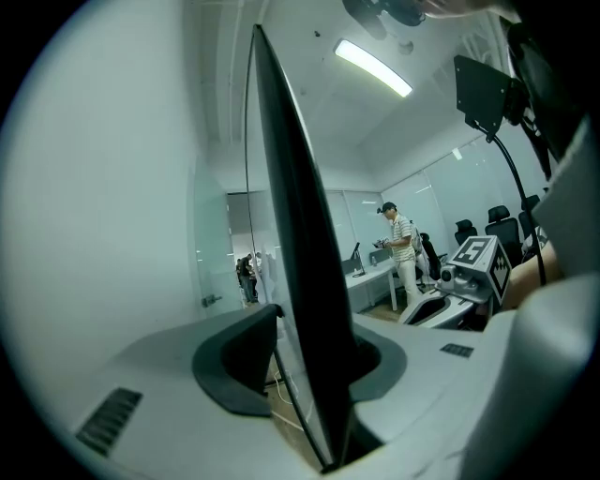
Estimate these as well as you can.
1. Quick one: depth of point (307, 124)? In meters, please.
2.04
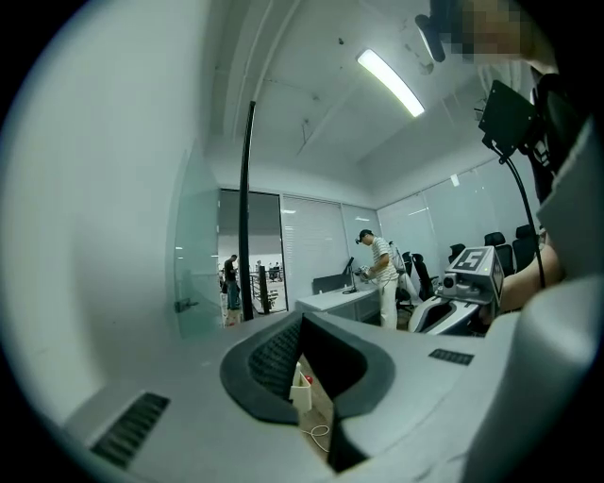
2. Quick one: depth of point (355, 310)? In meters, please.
2.24
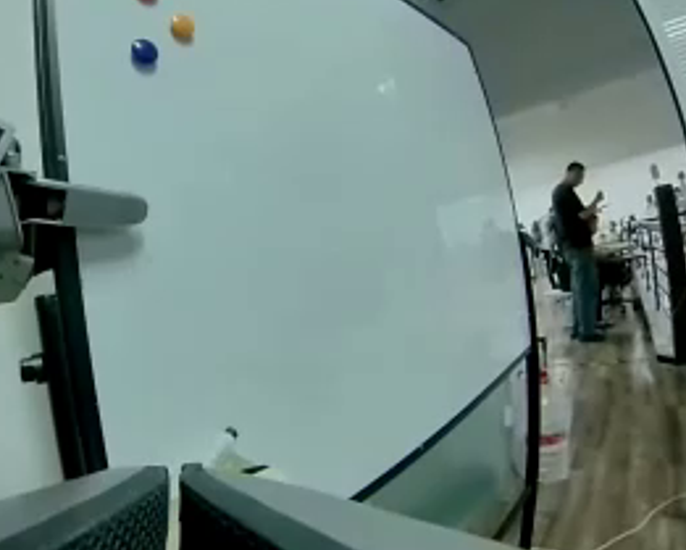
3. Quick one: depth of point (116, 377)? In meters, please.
0.29
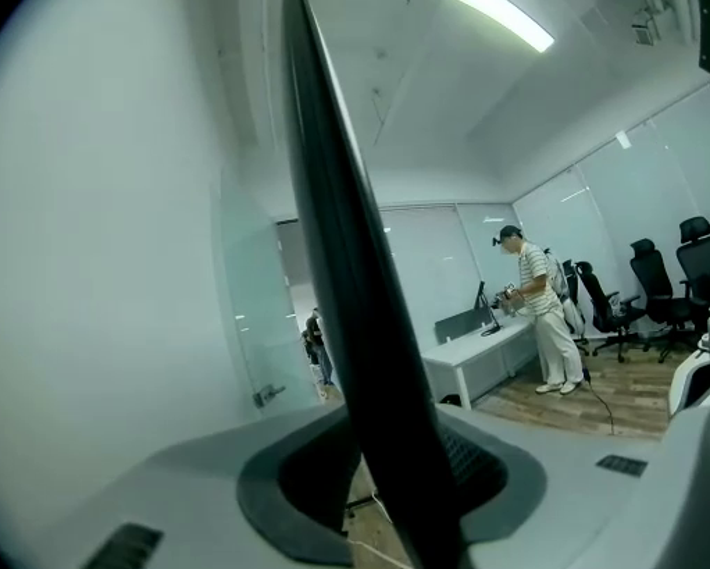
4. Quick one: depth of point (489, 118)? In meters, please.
2.33
